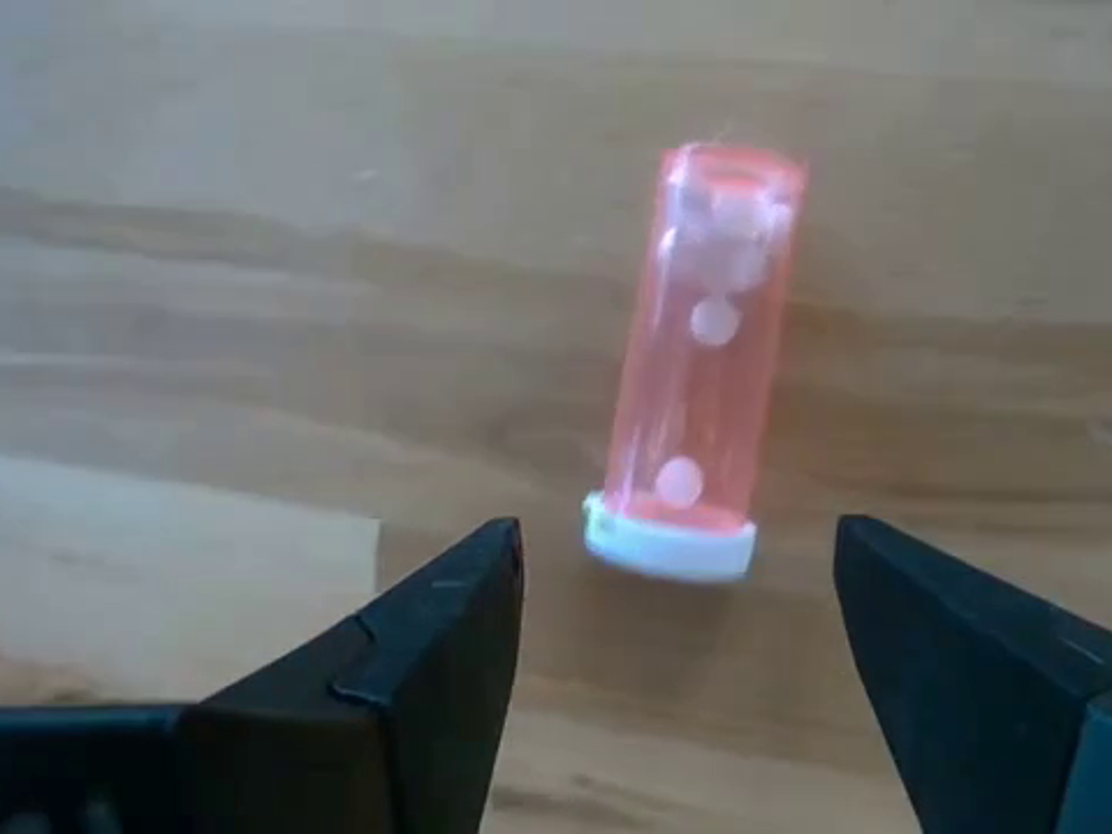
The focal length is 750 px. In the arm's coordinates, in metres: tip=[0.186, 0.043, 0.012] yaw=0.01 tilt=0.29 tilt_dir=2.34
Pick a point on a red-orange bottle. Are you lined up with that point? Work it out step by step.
Red-orange bottle: at (691, 360)
Going straight down, the gripper lands at: (701, 519)
Error right in the picture ≈ -0.004 m
Error up in the picture ≈ 0.025 m
Picture right, in the arm's axes = (cos(yaw), sin(yaw)) = (cos(0.01), sin(0.01)) = (1.000, 0.010)
Picture up, in the arm's axes = (-sin(yaw), cos(yaw)) = (-0.010, 1.000)
Move = error right · picture right + error up · picture up = -0.004 · (1.000, 0.010) + 0.025 · (-0.010, 1.000) = (-0.004, 0.025) m
Goal = tip + move = (0.186, 0.043) + (-0.004, 0.025) = (0.182, 0.068) m
Length of the move = √((-0.004)² + 0.025²) = 0.025 m
Lined up (within 0.02 m)? 0.025 ≥ 0.02, so no
